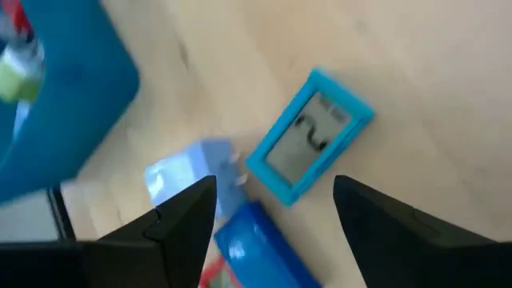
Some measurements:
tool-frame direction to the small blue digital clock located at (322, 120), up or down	up
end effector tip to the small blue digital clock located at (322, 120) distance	4.3 centimetres
